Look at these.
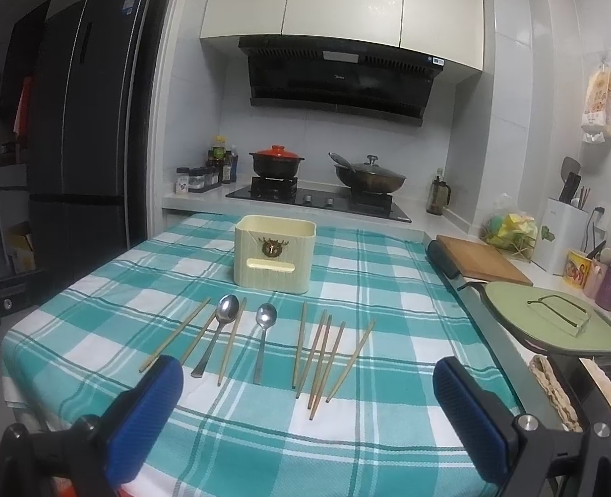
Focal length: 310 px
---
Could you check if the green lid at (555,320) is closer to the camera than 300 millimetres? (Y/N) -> N
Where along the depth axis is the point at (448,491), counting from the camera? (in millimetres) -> 217 millimetres
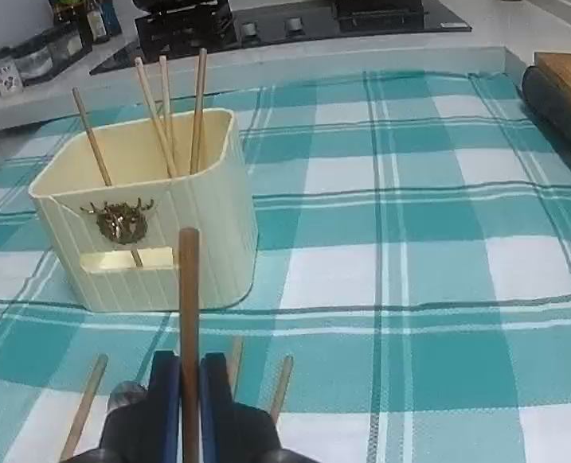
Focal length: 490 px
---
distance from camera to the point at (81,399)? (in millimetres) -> 323 millimetres
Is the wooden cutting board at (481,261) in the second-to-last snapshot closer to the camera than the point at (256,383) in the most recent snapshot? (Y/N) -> N
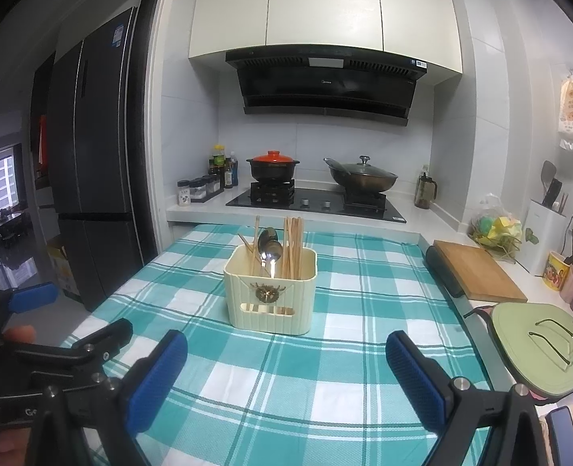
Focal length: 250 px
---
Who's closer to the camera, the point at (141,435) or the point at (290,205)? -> The point at (141,435)
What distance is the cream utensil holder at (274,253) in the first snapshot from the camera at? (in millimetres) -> 589 millimetres
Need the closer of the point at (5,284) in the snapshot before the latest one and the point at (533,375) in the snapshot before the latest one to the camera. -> The point at (533,375) in the snapshot before the latest one
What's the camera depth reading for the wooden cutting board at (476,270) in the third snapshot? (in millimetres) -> 511 millimetres
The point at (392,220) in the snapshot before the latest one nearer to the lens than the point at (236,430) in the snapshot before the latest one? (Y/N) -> N
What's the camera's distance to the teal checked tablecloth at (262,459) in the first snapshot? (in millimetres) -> 256 millimetres
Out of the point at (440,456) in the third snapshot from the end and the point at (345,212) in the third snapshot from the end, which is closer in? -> The point at (440,456) in the third snapshot from the end
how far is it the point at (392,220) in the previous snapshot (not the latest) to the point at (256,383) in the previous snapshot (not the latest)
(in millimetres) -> 213 millimetres
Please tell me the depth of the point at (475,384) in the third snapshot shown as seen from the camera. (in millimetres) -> 278 millimetres
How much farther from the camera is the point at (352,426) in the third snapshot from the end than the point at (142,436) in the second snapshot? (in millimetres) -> 230 millimetres
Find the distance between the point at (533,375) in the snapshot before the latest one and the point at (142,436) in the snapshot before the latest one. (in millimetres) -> 300 millimetres
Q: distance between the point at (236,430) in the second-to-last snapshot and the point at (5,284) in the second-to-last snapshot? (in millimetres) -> 464 millimetres
